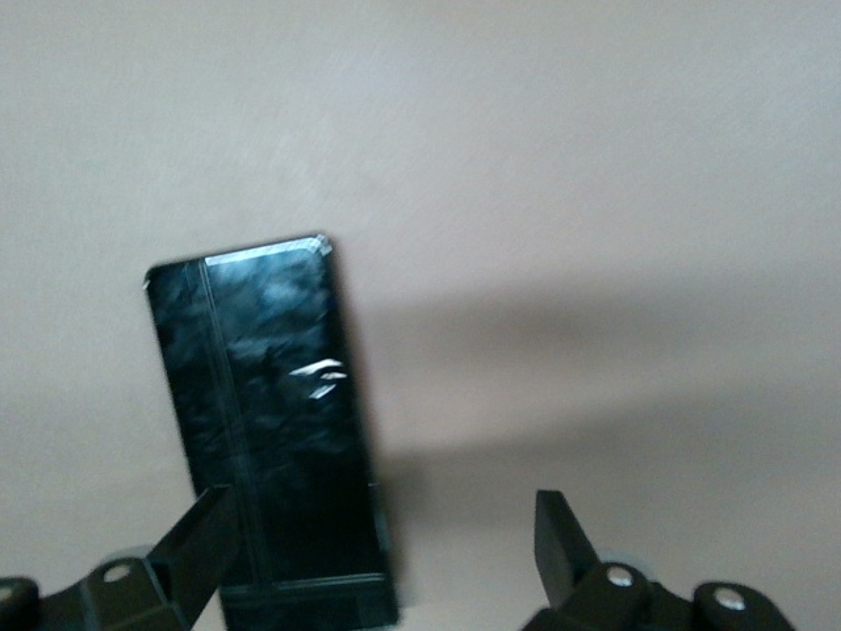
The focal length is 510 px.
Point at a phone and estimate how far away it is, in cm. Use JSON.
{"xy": [252, 342], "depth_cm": 19.3}
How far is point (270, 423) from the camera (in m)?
0.197
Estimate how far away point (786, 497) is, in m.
0.204
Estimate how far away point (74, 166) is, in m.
0.195
